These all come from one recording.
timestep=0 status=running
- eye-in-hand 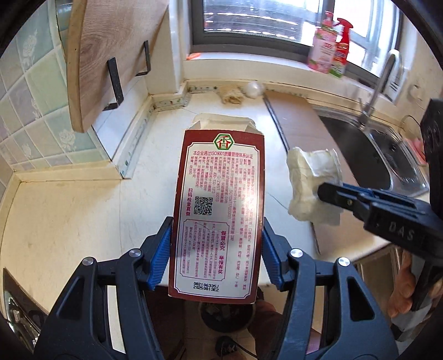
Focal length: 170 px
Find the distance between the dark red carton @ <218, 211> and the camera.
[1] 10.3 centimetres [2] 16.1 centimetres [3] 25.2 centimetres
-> [1]
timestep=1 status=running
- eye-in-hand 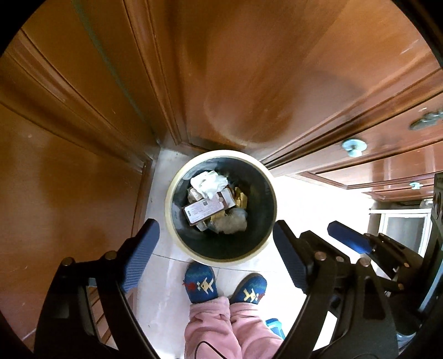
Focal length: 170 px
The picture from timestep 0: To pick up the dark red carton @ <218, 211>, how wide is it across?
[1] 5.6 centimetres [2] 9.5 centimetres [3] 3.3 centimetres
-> [1]
